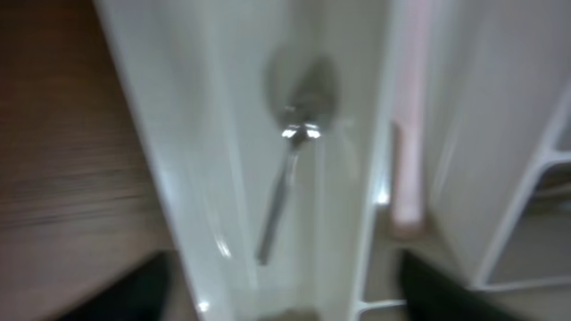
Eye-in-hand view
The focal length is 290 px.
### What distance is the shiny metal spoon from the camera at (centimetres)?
16.4

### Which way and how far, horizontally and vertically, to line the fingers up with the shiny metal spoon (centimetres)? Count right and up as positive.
(+1.2, +2.3)

